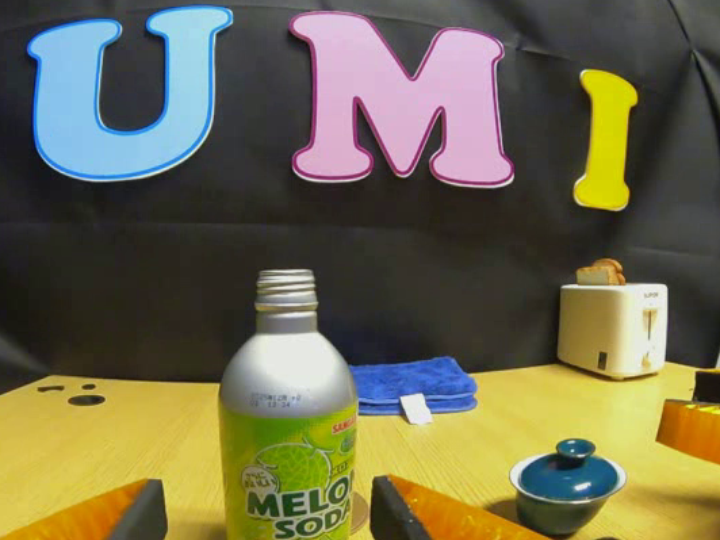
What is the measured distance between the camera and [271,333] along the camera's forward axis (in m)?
0.18

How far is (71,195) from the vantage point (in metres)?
0.52

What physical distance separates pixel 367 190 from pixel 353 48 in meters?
0.26

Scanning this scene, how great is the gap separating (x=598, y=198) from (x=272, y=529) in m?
0.80

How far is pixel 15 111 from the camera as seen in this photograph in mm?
471

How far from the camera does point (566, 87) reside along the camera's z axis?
68.5cm

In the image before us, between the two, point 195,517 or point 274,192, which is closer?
point 195,517

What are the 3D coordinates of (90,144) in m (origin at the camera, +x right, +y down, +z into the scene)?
(-0.376, -0.215, 0.511)

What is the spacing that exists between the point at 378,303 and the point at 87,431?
17.99 inches

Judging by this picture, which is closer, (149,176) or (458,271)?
(149,176)

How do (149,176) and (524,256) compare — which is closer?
(149,176)

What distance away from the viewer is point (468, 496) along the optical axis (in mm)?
305

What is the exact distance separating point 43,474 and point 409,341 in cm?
55.2

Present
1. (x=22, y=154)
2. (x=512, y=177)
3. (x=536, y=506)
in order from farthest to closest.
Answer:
(x=512, y=177) → (x=22, y=154) → (x=536, y=506)

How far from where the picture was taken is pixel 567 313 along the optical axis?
28.75 inches

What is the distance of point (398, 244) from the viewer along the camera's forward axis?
0.66m

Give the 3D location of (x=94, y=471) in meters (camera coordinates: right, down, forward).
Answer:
(-0.237, 0.216, 0.305)

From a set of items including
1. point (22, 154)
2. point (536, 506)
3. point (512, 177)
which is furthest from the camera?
point (512, 177)

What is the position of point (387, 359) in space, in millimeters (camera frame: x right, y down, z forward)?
(48, 161, 681)

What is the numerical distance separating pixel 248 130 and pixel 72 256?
1.114ft

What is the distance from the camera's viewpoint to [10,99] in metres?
0.47

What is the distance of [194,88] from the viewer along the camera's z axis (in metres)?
0.54

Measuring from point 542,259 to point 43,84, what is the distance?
0.88 meters
